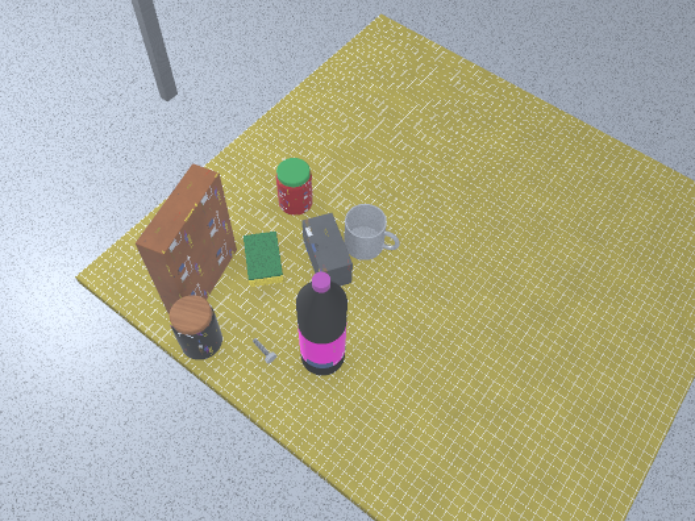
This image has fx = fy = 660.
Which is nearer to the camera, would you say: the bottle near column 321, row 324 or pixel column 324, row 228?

The bottle near column 321, row 324.

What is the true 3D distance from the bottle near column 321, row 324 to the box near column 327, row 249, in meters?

Around 0.28 m.

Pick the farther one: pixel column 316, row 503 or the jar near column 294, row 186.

Pixel column 316, row 503.

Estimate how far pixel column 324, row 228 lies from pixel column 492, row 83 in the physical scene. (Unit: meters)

Around 0.69 m.

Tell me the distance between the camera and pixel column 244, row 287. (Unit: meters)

Around 1.40 m.

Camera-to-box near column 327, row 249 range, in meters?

Around 1.36 m.

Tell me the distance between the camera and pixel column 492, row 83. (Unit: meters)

Around 1.73 m.

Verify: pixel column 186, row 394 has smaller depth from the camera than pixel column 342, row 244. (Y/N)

N.

